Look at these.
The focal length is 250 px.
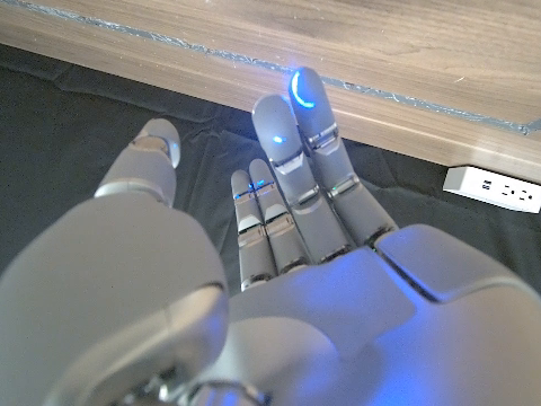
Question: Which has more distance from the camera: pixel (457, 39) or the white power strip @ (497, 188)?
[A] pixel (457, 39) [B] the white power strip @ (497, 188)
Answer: [B] the white power strip @ (497, 188)

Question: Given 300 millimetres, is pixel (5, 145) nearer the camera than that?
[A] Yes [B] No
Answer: [B] No

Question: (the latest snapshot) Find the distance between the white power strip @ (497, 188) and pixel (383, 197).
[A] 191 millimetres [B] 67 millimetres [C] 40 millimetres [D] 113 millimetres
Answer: [A] 191 millimetres

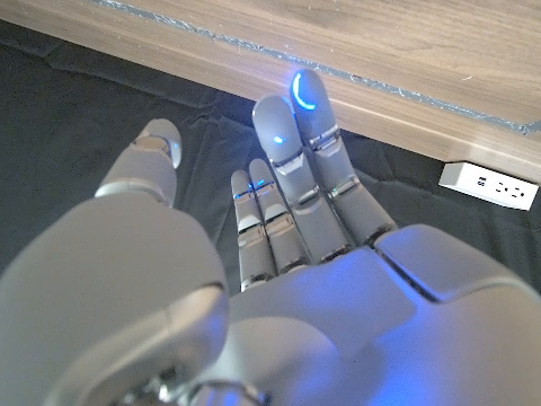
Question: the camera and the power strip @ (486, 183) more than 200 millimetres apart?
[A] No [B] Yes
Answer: [B] Yes

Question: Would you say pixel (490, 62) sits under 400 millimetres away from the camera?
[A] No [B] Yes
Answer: [B] Yes

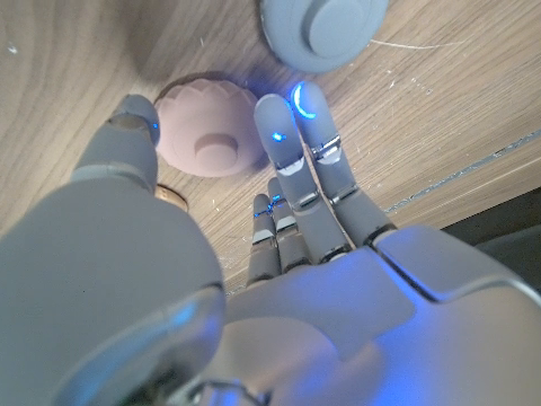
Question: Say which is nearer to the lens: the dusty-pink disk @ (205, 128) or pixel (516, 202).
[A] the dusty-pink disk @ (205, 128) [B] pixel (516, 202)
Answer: [A] the dusty-pink disk @ (205, 128)

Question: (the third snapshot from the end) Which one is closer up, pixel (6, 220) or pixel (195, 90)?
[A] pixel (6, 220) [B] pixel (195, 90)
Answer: [B] pixel (195, 90)

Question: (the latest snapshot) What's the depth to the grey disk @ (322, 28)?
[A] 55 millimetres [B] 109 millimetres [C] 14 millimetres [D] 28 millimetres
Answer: [B] 109 millimetres

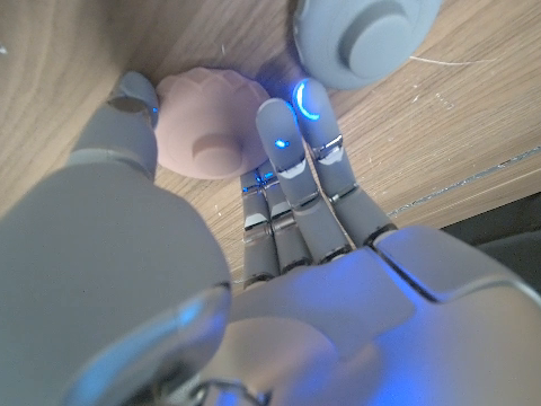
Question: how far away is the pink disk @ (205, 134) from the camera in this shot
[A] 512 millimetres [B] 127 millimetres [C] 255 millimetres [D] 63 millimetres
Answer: [B] 127 millimetres

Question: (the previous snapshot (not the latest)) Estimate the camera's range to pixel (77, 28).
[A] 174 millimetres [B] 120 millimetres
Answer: [B] 120 millimetres

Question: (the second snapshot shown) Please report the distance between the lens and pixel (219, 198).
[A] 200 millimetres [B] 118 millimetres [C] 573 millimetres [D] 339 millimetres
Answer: [C] 573 millimetres

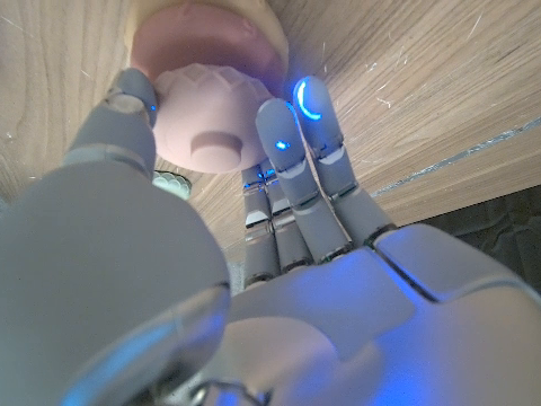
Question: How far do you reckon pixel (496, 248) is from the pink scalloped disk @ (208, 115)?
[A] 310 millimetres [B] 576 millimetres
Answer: [B] 576 millimetres

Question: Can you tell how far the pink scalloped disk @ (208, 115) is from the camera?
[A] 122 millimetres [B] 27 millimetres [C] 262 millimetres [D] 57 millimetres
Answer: [A] 122 millimetres

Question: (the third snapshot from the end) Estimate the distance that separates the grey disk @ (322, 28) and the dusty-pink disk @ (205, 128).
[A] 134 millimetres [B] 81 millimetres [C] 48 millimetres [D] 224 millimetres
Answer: [B] 81 millimetres

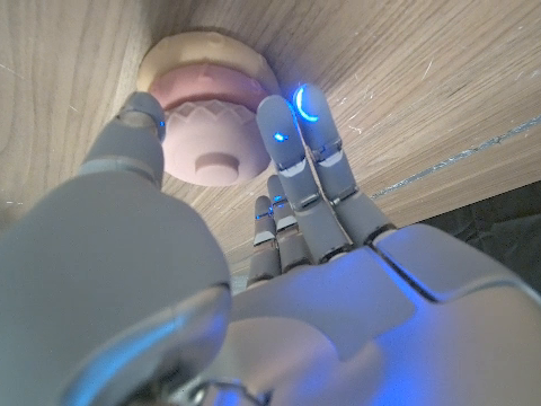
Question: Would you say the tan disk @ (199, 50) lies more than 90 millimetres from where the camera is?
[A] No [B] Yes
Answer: [B] Yes

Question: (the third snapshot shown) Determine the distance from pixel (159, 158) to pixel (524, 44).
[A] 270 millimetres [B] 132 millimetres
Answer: [A] 270 millimetres

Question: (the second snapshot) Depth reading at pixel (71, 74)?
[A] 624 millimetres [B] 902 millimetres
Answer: [A] 624 millimetres

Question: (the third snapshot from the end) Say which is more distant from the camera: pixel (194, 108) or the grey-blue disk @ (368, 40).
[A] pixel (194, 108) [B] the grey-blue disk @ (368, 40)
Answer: [A] pixel (194, 108)

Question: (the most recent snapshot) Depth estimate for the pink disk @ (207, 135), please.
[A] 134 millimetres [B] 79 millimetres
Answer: [A] 134 millimetres

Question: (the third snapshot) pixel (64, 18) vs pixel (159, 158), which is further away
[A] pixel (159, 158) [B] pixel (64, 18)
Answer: [A] pixel (159, 158)

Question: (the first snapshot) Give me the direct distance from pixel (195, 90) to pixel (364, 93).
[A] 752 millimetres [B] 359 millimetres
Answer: [B] 359 millimetres

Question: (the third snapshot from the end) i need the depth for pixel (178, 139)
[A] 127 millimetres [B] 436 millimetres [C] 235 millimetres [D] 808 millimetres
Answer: [A] 127 millimetres

